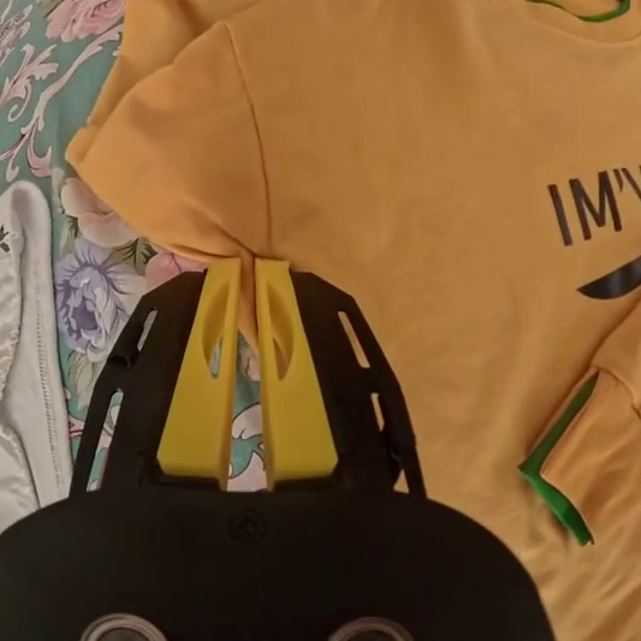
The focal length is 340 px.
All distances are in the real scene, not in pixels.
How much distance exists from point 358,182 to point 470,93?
8.2 cm

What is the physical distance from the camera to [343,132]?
0.488 ft

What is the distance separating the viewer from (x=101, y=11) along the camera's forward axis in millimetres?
154

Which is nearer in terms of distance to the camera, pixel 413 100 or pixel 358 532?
pixel 358 532

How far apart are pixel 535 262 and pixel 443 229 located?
48 millimetres

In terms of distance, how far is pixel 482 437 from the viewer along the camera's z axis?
5.75 inches

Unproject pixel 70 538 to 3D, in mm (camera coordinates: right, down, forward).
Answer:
(-40, 40, 41)

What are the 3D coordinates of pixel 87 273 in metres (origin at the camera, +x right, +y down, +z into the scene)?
(-0.130, -0.023, 0.157)

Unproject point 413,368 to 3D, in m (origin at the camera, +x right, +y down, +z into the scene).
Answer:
(0.041, 0.021, 0.148)

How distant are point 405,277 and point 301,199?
0.196 ft

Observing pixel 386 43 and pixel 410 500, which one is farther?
pixel 386 43

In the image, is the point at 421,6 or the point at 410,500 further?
the point at 421,6

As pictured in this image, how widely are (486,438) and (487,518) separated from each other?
0.045 meters

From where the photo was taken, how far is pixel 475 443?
14.6cm

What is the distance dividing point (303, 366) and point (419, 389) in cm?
8.1

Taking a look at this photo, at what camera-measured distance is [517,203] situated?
0.142 meters

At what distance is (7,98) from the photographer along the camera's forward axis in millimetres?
167

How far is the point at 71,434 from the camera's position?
16.4 centimetres

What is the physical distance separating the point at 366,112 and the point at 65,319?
0.204m

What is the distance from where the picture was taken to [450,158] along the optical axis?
149 mm

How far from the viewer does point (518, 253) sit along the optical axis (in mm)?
143
